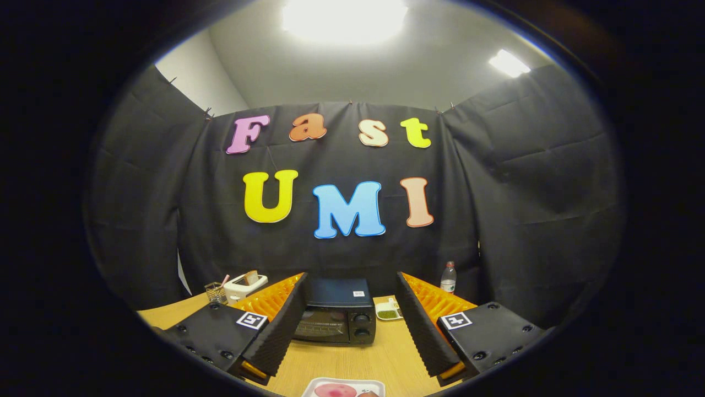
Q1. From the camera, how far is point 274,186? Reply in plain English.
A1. The camera is 88.6 centimeters from point 274,186.

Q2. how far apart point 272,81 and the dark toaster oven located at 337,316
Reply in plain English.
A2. About 309.9 centimeters apart.

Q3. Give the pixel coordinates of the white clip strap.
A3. This image doesn't seem to have a white clip strap in it.

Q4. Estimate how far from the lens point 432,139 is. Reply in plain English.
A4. Around 106.4 centimeters.

